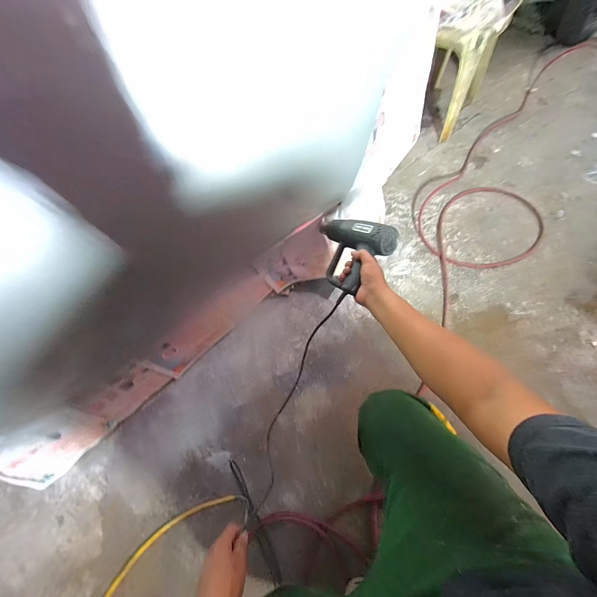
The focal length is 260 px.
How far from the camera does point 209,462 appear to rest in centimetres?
89.6

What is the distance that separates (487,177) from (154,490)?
2005mm

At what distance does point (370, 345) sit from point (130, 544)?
40.15 inches

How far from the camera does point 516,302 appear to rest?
1.029m

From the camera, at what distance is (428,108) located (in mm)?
1727

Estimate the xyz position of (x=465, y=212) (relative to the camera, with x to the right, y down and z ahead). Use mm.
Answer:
(795, -409, 1239)

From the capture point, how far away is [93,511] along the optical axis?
0.881 m

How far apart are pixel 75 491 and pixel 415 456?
3.788 ft

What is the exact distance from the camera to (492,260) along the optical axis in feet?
3.618

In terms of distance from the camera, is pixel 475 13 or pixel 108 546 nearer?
pixel 108 546

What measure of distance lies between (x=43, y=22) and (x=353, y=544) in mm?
1350

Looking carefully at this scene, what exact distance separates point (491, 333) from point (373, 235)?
2.438 ft

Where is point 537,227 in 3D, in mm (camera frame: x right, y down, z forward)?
(1050, -313, 1144)

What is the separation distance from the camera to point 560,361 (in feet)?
2.931

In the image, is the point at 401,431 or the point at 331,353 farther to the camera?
the point at 331,353

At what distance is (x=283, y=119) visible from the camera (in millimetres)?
713

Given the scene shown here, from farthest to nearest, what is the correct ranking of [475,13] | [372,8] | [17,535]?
[475,13]
[17,535]
[372,8]

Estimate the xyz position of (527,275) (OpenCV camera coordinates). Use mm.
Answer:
(941, -94, 1070)

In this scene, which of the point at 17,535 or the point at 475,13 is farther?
the point at 475,13

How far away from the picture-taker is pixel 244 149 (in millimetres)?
756

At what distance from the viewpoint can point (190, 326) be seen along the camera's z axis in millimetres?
910

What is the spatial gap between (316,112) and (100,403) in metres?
1.115

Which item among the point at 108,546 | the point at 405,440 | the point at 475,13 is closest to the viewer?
the point at 405,440
